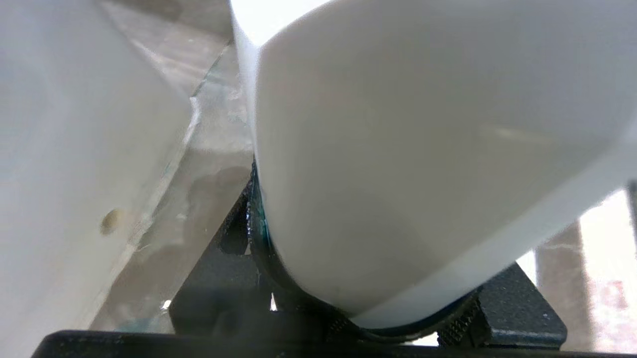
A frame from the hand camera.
farther from camera (the spot at (230, 105) vs the spot at (182, 258)): the spot at (230, 105)
the spot at (177, 187) observed depth: 30 centimetres
camera depth of the spot at (190, 41): 37 centimetres
farther from camera (the spot at (151, 315) vs the spot at (153, 22)): the spot at (153, 22)
the spot at (190, 41) distance from the spot at (230, 105): 10 centimetres
